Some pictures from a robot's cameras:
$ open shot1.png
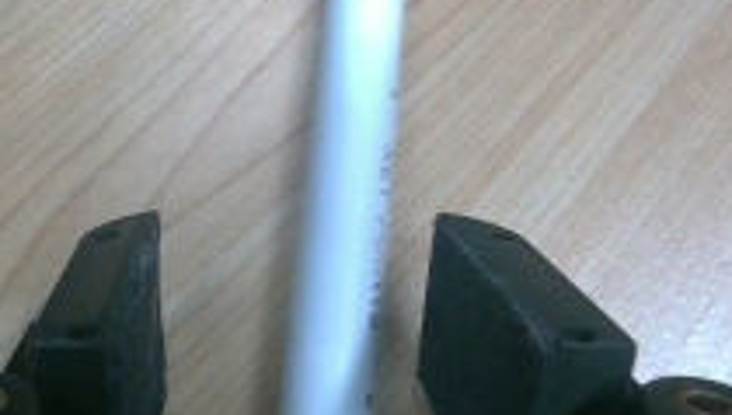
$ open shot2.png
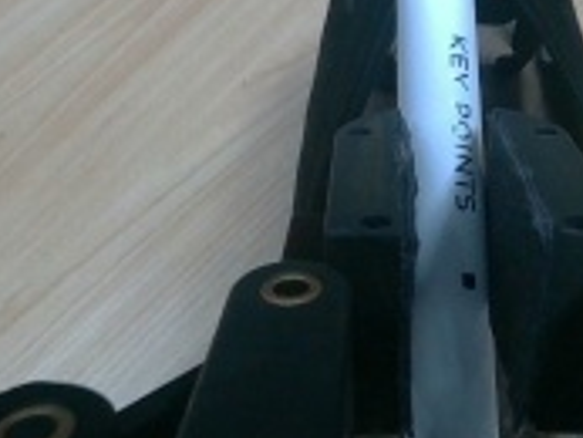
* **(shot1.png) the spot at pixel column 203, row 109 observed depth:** 5 inches
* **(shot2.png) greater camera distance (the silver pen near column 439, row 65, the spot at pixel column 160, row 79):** the spot at pixel column 160, row 79
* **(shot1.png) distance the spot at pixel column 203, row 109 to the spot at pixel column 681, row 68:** 3 inches
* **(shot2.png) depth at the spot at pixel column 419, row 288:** 4 inches
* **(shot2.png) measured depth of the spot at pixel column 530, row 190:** 3 inches
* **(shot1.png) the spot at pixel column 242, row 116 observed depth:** 5 inches
